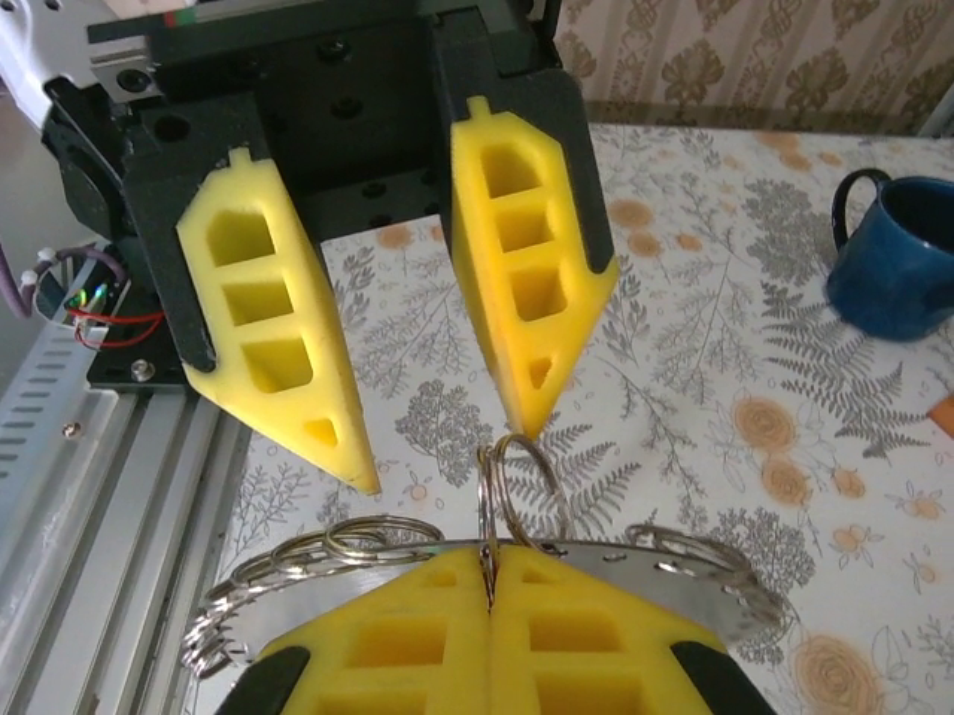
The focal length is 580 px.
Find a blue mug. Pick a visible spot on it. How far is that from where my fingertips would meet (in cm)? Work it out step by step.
Where the fingertips would meet: pixel (488, 578), depth ≈ 9.3 cm
Blue mug: pixel (899, 256), depth ≈ 37.3 cm
Ahead = object depth − fingertip depth = 37.3 − 9.3 = 28.0 cm
Right of the fingertips ≈ 27.0 cm
Down from the fingertips ≈ -10.1 cm
Straight-line distance = √(ahead² + right² + down²) = √(28.0² + 27.0² + (-10.1)²) = 40.2 cm
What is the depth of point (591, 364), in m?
0.395
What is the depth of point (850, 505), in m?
0.339
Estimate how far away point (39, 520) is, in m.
0.308
